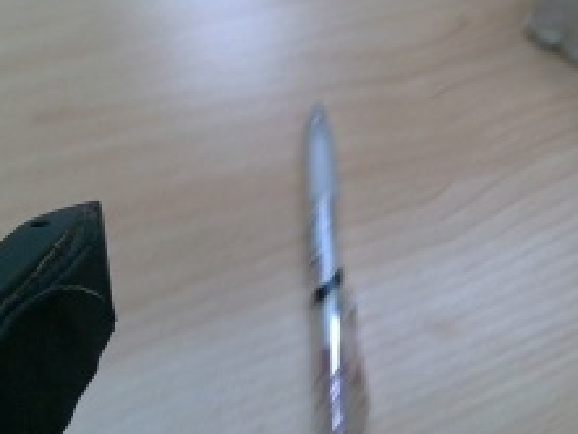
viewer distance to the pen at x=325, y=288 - 20.1cm
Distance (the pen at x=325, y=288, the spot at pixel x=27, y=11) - 21.2cm
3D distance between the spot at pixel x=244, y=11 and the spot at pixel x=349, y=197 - 12.6cm
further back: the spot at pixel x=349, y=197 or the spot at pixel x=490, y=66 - The spot at pixel x=490, y=66
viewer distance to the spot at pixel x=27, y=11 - 28.8cm
